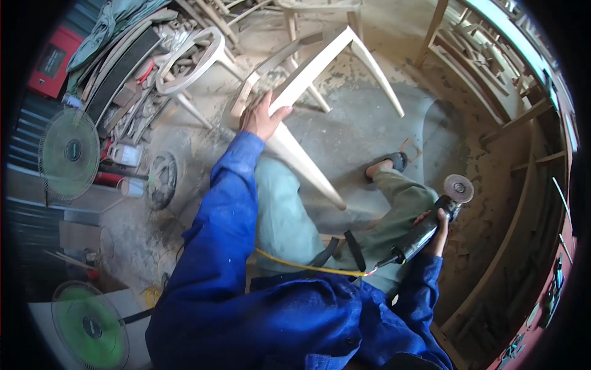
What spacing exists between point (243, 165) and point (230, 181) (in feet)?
0.13

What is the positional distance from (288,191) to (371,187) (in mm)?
577

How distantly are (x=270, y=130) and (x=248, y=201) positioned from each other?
155 mm

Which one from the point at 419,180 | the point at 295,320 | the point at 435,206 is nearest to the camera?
the point at 295,320

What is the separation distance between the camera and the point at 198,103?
4.179 feet

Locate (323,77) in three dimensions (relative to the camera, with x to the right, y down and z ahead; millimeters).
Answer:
(179, -745, 1039)

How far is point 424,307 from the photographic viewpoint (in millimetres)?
309

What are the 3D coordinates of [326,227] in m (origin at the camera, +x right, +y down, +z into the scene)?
(0.167, 0.178, 0.979)

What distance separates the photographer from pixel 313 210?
0.99m

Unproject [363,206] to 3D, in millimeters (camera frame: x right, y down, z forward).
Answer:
(345, 65, 922)

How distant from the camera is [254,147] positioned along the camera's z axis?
361 millimetres

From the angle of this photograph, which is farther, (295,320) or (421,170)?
(421,170)

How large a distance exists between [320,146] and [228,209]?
75.9 centimetres

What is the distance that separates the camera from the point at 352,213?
36.75 inches

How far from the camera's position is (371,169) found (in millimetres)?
853

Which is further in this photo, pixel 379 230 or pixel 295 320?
pixel 379 230

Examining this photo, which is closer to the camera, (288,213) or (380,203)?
(288,213)

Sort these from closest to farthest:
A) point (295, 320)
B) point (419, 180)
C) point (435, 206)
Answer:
point (295, 320) < point (435, 206) < point (419, 180)

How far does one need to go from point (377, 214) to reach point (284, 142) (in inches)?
26.00

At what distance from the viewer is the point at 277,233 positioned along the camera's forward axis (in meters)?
0.46

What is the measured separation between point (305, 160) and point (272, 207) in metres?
0.16

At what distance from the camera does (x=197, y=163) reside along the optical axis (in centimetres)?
115.4

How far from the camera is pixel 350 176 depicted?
37.64 inches
